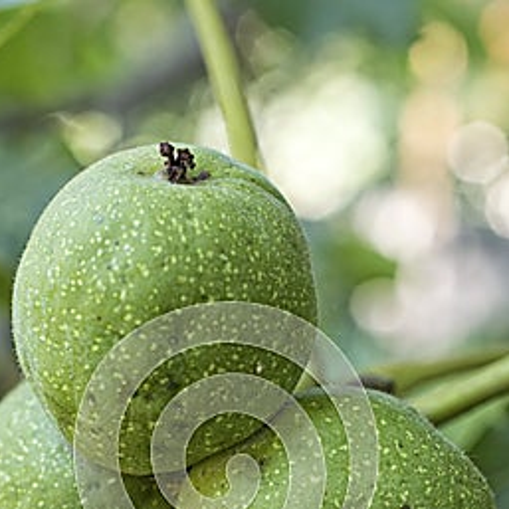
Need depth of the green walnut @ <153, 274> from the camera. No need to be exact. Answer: The green walnut @ <153, 274> is at a depth of 0.30m.
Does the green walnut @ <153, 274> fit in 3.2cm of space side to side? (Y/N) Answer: N.
